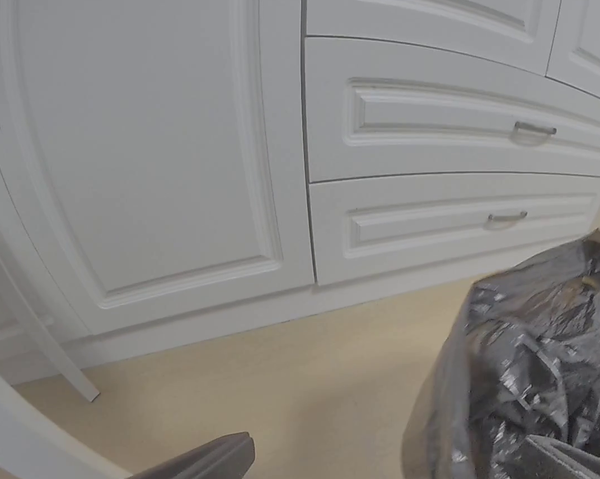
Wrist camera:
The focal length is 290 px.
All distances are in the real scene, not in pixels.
[INFO] distance from pixel (358,274) to pixel (356,425): 25 centimetres.
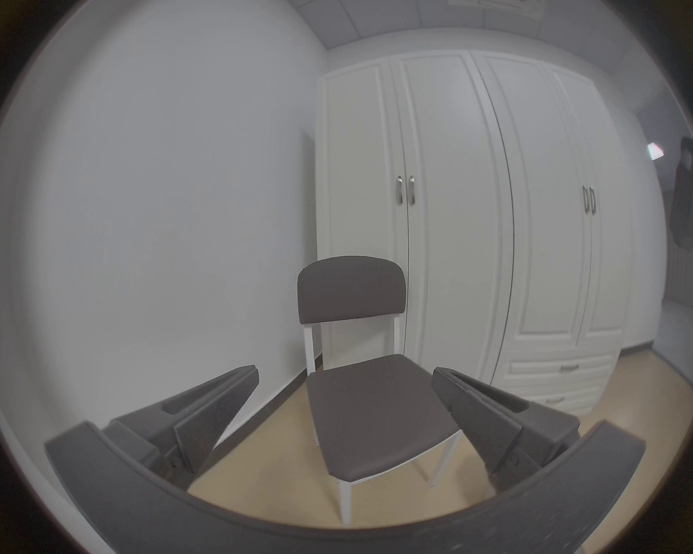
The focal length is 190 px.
[INFO] distance from pixel (271,376) to pixel (313,358): 44 centimetres.
